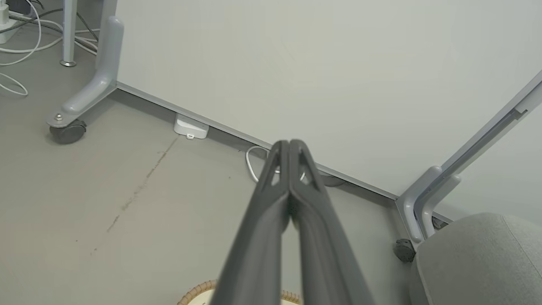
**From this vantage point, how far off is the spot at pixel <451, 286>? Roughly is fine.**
21 in

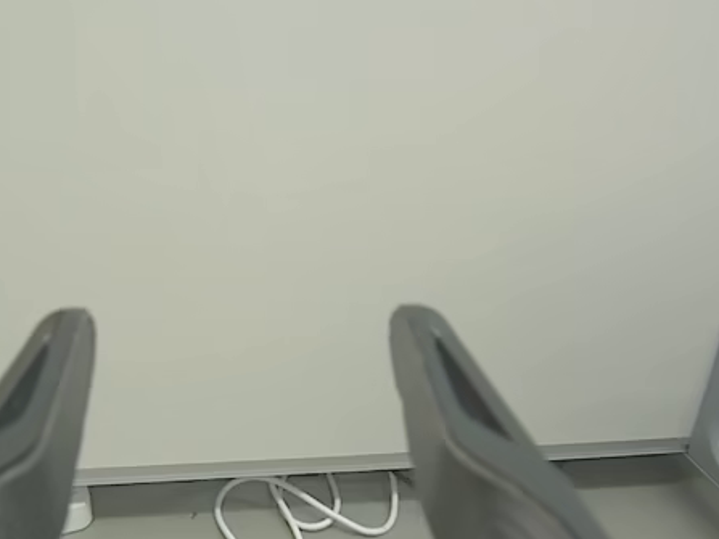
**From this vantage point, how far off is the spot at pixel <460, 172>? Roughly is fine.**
28 in

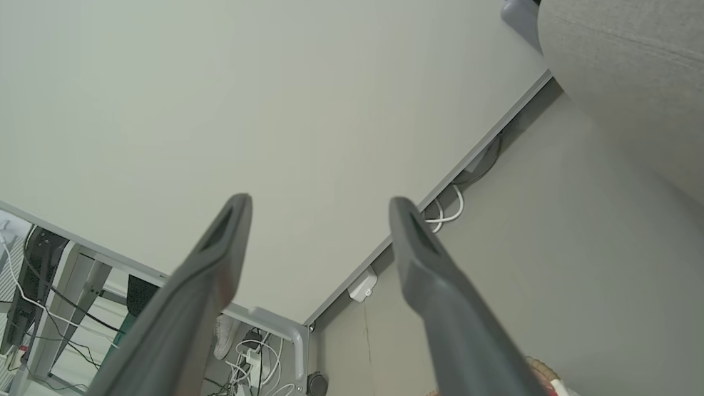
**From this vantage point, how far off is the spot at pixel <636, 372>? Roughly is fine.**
18 in

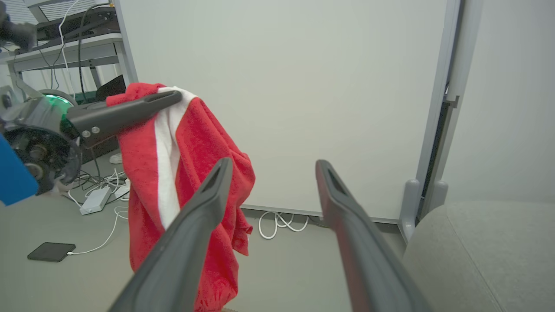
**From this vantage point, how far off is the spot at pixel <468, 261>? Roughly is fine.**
11 in

